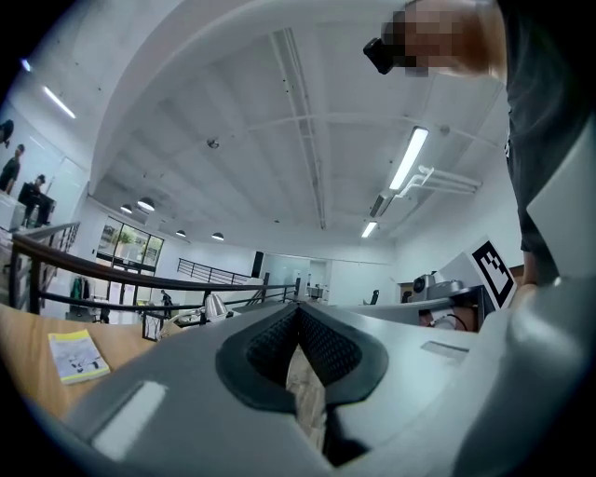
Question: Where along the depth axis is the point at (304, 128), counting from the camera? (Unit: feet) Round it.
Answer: About 7 ft

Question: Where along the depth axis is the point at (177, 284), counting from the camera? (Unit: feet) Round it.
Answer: About 3 ft

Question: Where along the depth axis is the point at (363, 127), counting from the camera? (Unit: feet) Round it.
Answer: About 6 ft

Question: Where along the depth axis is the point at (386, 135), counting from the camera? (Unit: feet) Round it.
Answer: About 6 ft

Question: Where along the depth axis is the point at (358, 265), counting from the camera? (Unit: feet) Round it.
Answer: About 17 ft

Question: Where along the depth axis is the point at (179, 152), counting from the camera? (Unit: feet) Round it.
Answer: About 9 ft

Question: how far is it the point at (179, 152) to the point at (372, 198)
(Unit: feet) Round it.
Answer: About 18 ft

